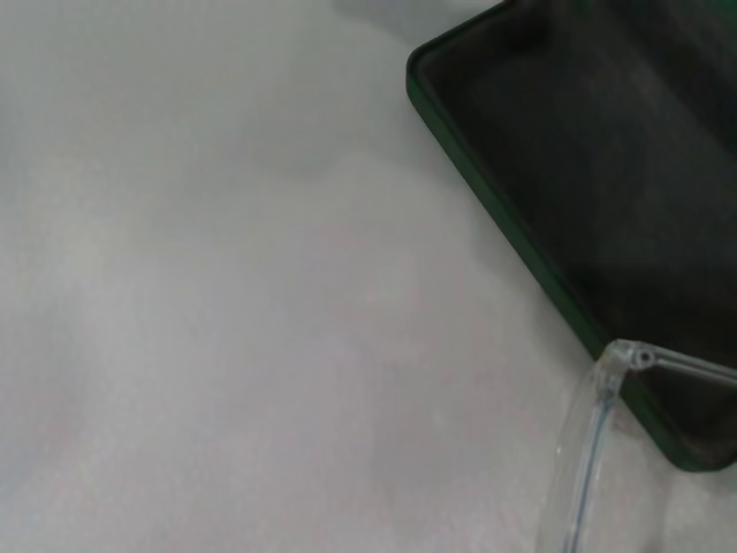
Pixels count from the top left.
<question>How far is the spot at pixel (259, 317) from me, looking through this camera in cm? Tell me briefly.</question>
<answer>Roughly 23.2 centimetres from the viewpoint.</answer>
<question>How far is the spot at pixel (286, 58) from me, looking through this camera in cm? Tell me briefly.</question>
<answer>Roughly 26.5 centimetres from the viewpoint.</answer>
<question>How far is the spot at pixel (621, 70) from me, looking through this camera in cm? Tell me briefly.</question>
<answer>Roughly 24.4 centimetres from the viewpoint.</answer>
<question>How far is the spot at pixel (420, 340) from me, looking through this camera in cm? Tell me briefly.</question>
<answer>Roughly 22.8 centimetres from the viewpoint.</answer>
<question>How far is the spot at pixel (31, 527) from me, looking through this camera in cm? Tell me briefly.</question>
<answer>Roughly 21.3 centimetres from the viewpoint.</answer>
